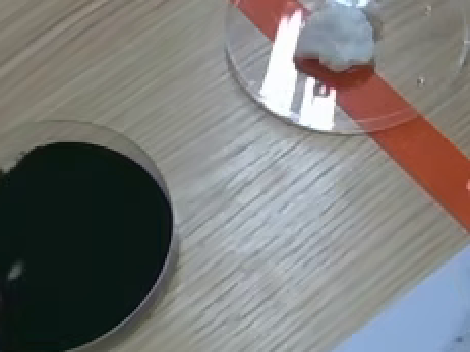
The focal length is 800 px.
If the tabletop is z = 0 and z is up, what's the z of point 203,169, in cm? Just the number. 0.0
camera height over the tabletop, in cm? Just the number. 24.8
